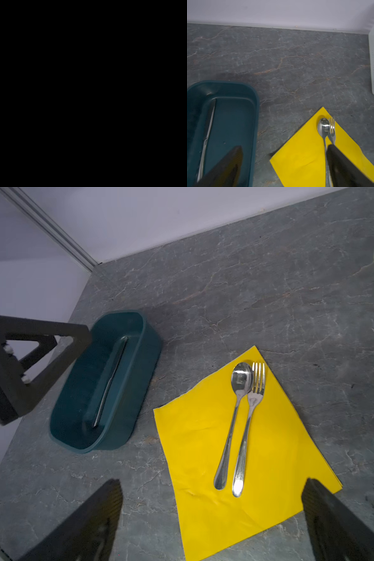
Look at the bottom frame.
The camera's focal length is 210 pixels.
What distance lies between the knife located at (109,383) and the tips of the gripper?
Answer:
41.7 cm
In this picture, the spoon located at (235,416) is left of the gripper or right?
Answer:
right
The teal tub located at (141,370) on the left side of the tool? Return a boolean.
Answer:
true
